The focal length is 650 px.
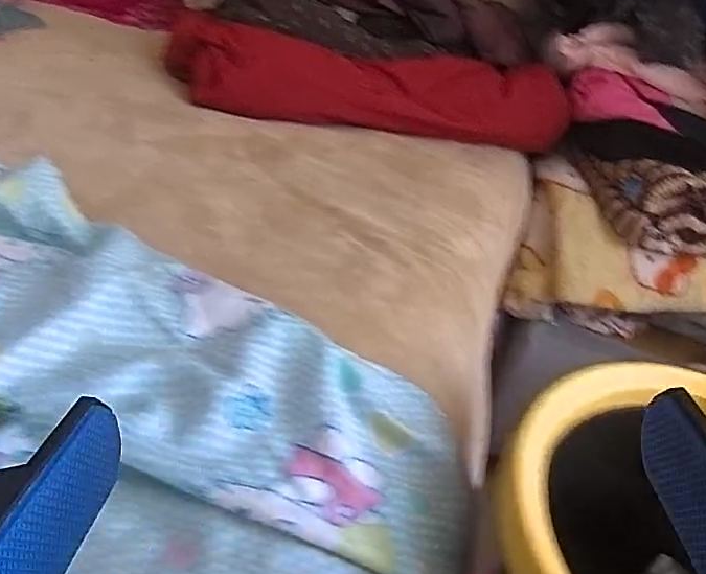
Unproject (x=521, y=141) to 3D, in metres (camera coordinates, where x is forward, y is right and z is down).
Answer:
(0.846, 0.231, -0.197)

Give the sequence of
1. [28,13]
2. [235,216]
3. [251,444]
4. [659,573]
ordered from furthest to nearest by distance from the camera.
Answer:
[28,13], [235,216], [659,573], [251,444]

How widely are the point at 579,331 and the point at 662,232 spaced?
180mm

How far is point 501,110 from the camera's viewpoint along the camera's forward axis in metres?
0.806

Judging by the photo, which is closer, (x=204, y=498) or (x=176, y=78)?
(x=204, y=498)

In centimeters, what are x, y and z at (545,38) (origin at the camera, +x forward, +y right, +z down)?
(85.6, 28.0, -35.8)

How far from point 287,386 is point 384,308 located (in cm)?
13.9

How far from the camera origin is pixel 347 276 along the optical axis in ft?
1.597

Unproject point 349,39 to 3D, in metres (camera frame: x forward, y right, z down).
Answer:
(0.809, -0.005, -0.327)

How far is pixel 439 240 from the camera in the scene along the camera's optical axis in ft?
1.875

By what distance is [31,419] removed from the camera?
281mm

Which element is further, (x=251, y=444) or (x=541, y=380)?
(x=541, y=380)

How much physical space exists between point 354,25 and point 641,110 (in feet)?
1.377

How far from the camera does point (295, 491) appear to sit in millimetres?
283

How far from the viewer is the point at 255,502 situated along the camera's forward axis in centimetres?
26.8

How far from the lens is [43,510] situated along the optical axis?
0.086 meters

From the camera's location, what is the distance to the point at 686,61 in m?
0.691

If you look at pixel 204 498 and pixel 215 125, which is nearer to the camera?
pixel 204 498

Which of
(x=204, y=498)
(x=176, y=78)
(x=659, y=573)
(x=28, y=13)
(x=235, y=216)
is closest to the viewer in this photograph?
(x=204, y=498)

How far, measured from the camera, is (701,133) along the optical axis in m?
0.775

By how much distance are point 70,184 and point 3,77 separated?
0.339 metres

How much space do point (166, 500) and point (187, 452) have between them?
0.025 metres

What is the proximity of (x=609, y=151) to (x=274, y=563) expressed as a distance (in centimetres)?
75.4
